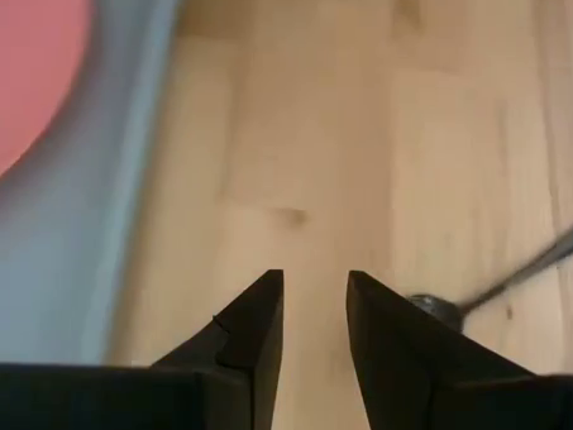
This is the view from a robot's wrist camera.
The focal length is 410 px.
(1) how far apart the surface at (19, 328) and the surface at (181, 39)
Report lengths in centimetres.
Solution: That's roughly 17.9 cm.
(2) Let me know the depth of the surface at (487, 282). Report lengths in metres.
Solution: 0.228 m, roughly.
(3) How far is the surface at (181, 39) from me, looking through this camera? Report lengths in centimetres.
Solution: It's about 24.1 cm away.
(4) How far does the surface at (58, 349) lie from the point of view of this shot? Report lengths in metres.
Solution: 0.194 m, roughly.
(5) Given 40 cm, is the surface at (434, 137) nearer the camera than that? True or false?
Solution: true
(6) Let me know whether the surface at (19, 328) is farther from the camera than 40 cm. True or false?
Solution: false
